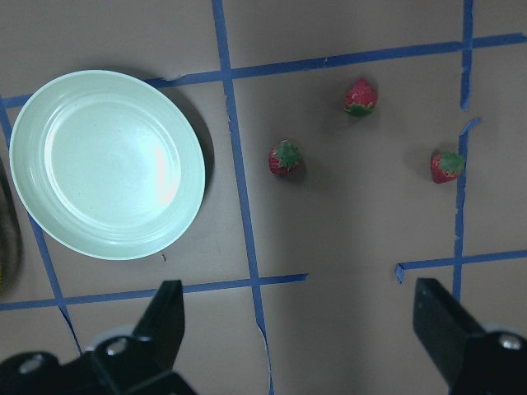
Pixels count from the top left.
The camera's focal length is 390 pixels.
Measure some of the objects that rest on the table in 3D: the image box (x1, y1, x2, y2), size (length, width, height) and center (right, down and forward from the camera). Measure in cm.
red strawberry: [345, 78, 378, 117]; [3.1, 2.9, 3.0]; [9.3, -9.5, 37.4] cm
red strawberry: [268, 139, 302, 174]; [3.4, 2.8, 3.2]; [2.0, -4.2, 39.2] cm
red strawberry: [431, 152, 465, 184]; [3.2, 2.8, 2.9]; [18.7, -3.4, 39.4] cm
light green plate: [10, 71, 205, 259]; [19.1, 18.9, 2.1]; [-15.8, -3.0, 40.4] cm

